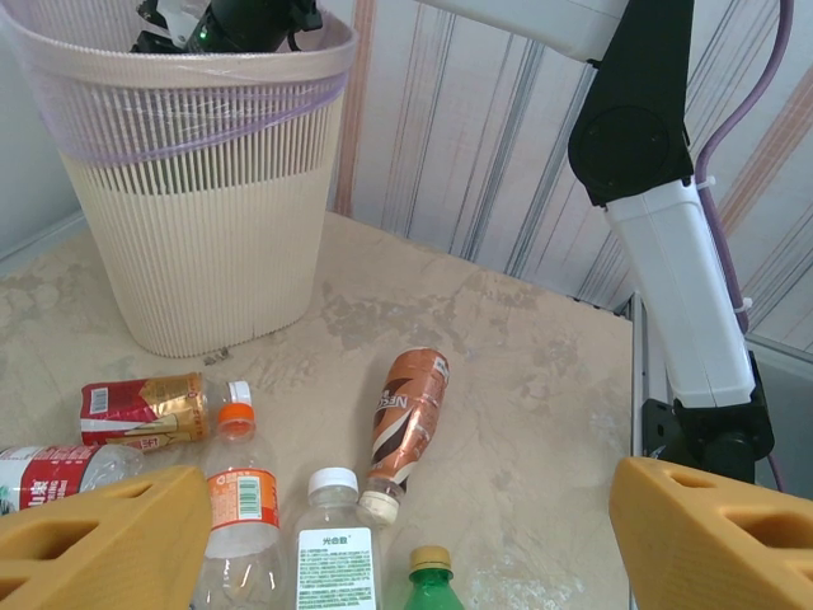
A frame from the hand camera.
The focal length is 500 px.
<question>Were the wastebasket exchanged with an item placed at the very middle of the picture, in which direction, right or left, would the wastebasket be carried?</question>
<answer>right</answer>
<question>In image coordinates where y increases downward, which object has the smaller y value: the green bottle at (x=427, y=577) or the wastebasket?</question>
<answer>the wastebasket</answer>
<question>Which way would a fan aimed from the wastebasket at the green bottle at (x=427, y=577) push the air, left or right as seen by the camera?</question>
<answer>right</answer>
